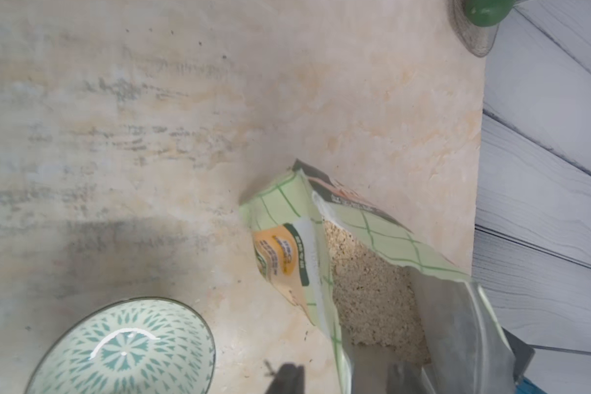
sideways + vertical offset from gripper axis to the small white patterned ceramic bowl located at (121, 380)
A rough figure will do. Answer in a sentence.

Move the gripper 7 inches to the left and 6 inches down.

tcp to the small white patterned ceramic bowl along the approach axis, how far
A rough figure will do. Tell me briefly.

Something like 4 inches.

